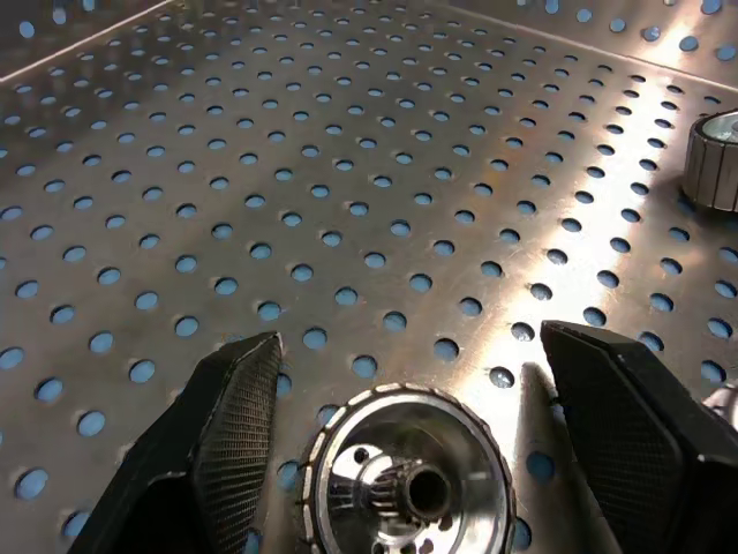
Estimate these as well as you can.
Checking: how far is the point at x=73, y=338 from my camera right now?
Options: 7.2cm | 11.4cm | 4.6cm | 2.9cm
11.4cm
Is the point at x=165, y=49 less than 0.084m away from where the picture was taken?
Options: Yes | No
No
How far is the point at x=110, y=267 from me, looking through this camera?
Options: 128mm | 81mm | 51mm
128mm
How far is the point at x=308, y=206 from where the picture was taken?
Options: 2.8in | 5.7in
5.7in
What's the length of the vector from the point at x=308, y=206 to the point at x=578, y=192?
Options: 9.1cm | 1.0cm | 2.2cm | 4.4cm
9.1cm
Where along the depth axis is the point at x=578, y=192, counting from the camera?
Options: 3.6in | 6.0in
6.0in
